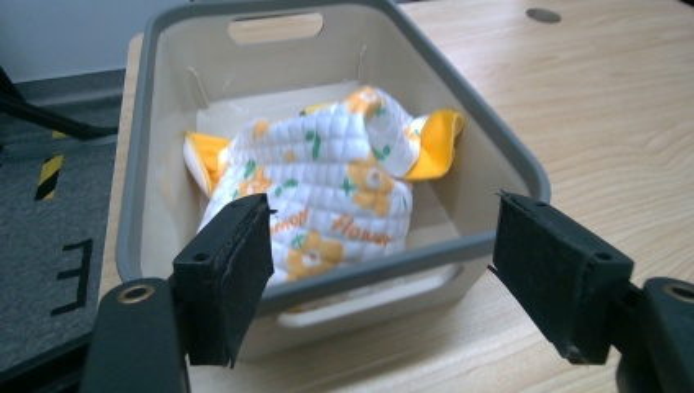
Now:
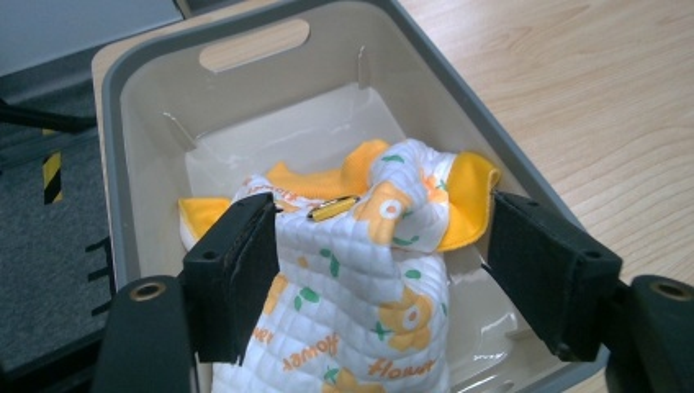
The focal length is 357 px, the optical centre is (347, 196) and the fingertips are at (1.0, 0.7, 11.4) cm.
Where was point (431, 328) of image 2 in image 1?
[390, 202]
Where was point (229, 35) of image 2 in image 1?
[257, 11]
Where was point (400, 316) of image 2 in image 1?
[364, 173]
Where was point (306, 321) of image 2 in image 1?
[284, 203]
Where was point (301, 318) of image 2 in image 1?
[280, 201]
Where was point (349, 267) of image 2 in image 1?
[328, 139]
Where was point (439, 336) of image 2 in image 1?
[398, 219]
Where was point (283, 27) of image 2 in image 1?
[302, 18]
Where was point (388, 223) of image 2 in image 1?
[364, 104]
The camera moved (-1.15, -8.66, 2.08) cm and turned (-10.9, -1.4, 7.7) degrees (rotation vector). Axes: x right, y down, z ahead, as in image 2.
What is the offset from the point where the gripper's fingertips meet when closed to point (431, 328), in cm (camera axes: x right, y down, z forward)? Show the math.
Match in image 1: (390, 202)
Lens distortion: small
Without the rotation = (390, 202) rotated by (10.9, 1.4, -7.7) degrees = (395, 127)
Parallax in y = 127 - 328 = -201 px
Pixels from centre = 127 - 196 = -69 px
Depth = (focal length * move down - pixels from centre * move ahead) / parallax = (357 * (-8.66) - (-69) * 2.08) / (-201) = (-3091.62 - (-143.52)) / (-201) = -2948.1 / (-201) = 14.7 cm
Right of the camera = (x - centre x) * depth / focal length = (431 - 347) * 14.7 / 357 = 3.5 cm
Down from the camera = (y - centre y) * depth / focal length = (328 - 196) * 14.7 / 357 = 5.4 cm
From the fingertips = (right, down, depth) - fingertips = (3.5, 5.4, 14.7) - (1.0, 0.7, 11.4) = (2.5, 4.7, 3.3) cm
Would the fingertips close on that exact spot? no
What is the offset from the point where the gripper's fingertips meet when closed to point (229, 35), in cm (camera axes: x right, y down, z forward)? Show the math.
Match in image 1: (257, 11)
Lens distortion: small
Without the rotation = (257, 11) rotated by (10.9, 1.4, -7.7) degrees = (224, -68)
Parallax in y = -68 - 35 = -103 px
Pixels from centre = -68 - 196 = -264 px
Depth = (focal length * move down - pixels from centre * move ahead) / parallax = (357 * (-8.66) - (-264) * 2.08) / (-103) = (-3091.62 - (-549.12)) / (-103) = -2542.5 / (-103) = 24.7 cm
Right of the camera: about -8.2 cm
Down from the camera: about -11.3 cm
From the fingertips = (right, down, depth) - fingertips = (-8.2, -11.3, 24.7) - (1.0, 0.7, 11.4) = (-9.2, -12.0, 13.3) cm
Would the fingertips close on that exact spot? no
